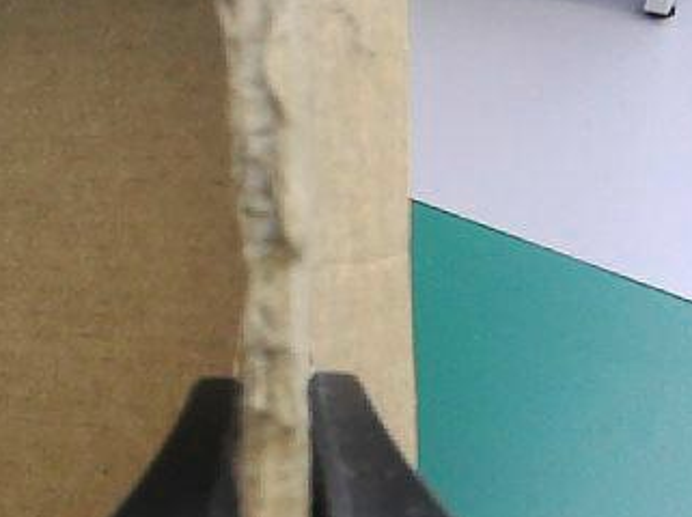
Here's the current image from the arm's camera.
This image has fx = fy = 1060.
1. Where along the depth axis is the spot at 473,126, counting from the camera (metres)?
2.049 m
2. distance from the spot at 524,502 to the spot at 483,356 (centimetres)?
9.9 cm
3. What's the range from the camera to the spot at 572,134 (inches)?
78.7 in
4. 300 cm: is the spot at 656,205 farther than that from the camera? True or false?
false
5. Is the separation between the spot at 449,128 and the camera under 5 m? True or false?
true
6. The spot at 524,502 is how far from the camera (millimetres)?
591 mm
